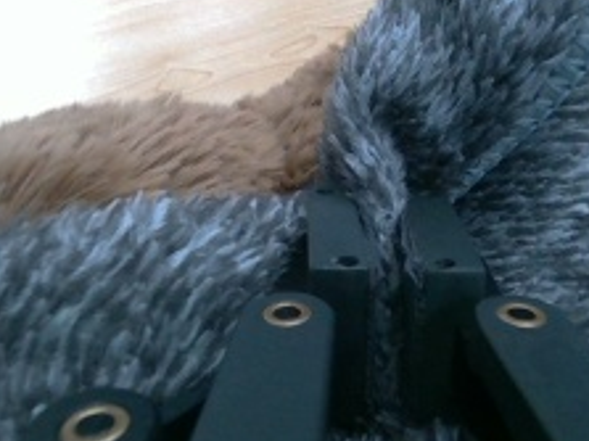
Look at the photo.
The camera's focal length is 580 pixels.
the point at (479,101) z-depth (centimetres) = 11
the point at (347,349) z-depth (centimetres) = 9
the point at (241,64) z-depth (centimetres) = 31
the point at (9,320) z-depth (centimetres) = 9
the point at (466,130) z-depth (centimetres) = 11
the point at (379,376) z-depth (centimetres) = 9
